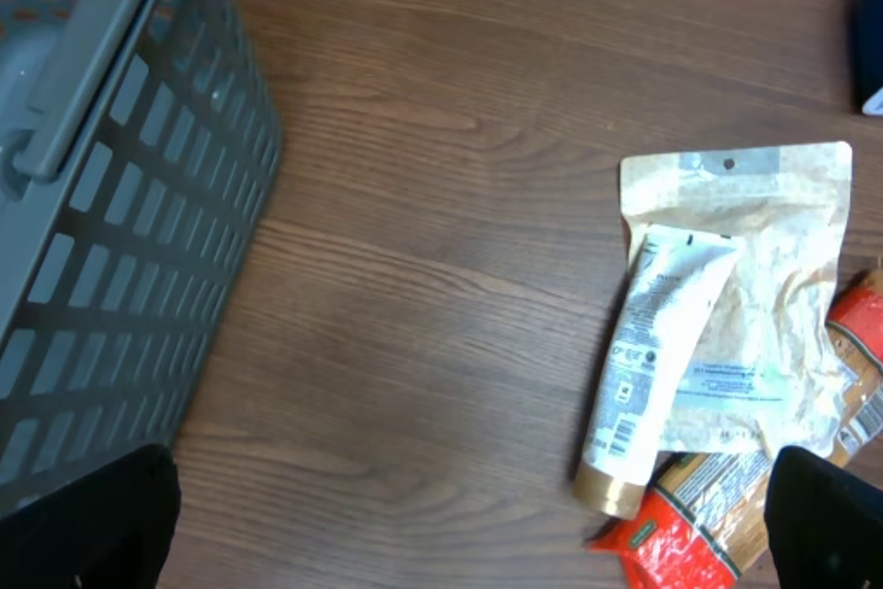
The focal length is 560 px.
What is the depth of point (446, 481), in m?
0.42
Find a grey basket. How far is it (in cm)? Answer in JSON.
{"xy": [95, 120], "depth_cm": 18.5}
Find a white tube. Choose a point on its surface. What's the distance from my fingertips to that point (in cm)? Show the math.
Where the fingertips would meet: pixel (460, 478), depth ≈ 9.5 cm
White tube: pixel (688, 258), depth ≈ 40.8 cm
Forward = object depth - fingertip depth = 40.8 - 9.5 = 31.3 cm
Right of the fingertips ≈ 16.3 cm
Down from the fingertips ≈ -5.0 cm
Straight-line distance = sqrt(forward^2 + right^2 + down^2) = sqrt(31.3^2 + 16.3^2 + (-5.0)^2) = 35.6 cm
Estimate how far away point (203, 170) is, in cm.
29.5
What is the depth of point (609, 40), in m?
0.48
